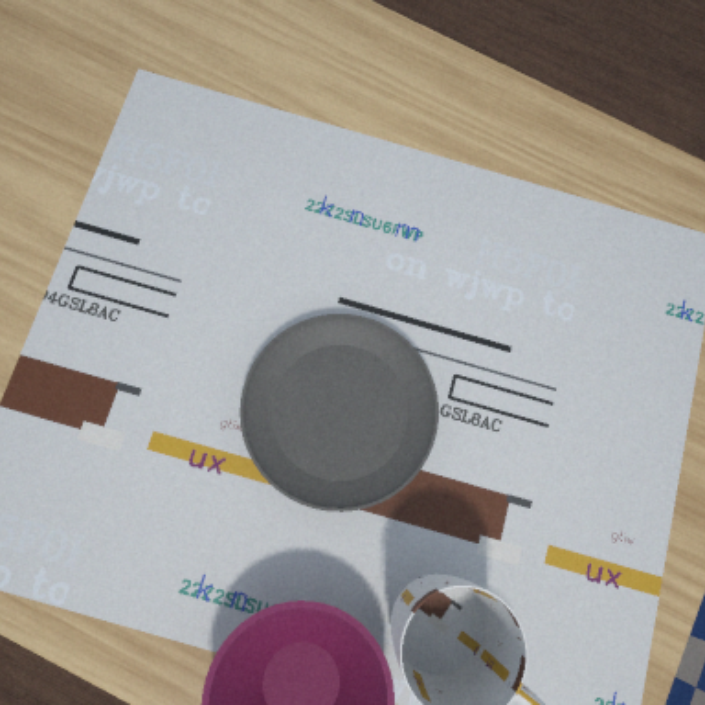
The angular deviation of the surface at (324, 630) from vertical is 37°.
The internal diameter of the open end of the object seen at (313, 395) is 15.0cm.
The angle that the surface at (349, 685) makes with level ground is 50°.
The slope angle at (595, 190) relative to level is 0°.
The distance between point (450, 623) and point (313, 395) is 20.1cm.
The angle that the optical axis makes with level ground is 77°.
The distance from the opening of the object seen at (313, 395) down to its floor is 1.2cm.
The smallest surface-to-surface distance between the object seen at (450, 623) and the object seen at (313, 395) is 6.2cm.
